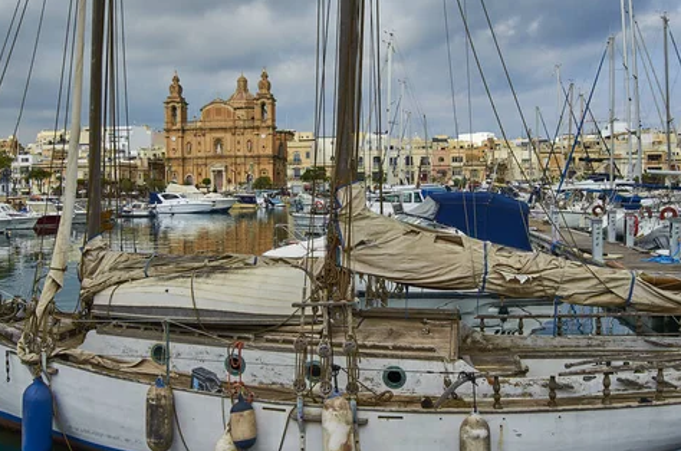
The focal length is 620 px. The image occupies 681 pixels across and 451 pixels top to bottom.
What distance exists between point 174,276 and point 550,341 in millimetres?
6054

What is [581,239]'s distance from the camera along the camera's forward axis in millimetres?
28023

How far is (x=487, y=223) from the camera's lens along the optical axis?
15.1m

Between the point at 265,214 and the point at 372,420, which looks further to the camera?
the point at 265,214

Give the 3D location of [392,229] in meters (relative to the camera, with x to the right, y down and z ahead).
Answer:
(0.76, 0.05, 8.99)

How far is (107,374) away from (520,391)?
5.58 metres

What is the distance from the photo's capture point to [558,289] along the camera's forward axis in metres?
8.68

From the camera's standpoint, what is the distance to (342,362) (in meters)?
8.49

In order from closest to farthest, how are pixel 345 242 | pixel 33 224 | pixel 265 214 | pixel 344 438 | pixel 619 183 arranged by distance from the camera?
pixel 344 438 → pixel 345 242 → pixel 619 183 → pixel 33 224 → pixel 265 214

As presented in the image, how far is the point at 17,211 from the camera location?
54.5 meters

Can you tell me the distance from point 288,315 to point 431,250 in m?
2.26

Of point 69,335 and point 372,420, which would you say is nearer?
point 372,420

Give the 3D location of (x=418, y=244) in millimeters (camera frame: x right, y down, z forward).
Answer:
(1116, 277, 8902)

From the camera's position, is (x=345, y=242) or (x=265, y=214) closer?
(x=345, y=242)

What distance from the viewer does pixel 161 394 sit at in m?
8.00

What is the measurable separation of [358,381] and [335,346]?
565 mm

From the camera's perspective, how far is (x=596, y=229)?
19.1m

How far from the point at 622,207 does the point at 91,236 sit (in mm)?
37765

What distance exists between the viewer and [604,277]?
869cm

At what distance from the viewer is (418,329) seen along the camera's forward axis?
356 inches

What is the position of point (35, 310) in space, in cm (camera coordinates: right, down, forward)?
(-437, 122, 884)

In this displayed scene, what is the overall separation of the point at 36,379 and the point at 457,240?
6323 millimetres

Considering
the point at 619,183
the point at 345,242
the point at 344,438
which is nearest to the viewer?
the point at 344,438
